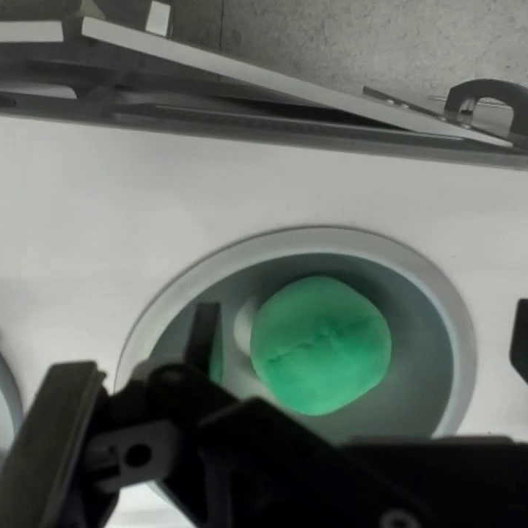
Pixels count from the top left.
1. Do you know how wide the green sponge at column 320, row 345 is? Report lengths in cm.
5.6 cm
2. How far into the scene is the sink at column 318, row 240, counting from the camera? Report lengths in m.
0.208 m
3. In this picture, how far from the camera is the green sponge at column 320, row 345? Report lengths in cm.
20.9 cm
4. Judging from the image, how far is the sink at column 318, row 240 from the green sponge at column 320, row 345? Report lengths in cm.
4.1 cm
